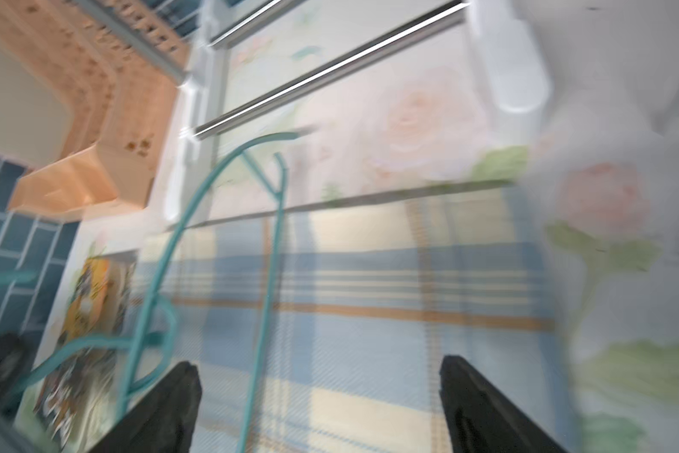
### remaining fingertip advance to the plaid scarf at pixel (364, 295)? Use cm. Roughly is fine.
11 cm

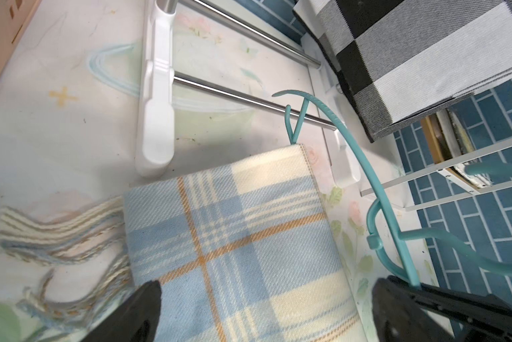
### remaining fingertip advance to the scarf at pixel (230, 229)? Use cm. Roughly is fine.
9 cm

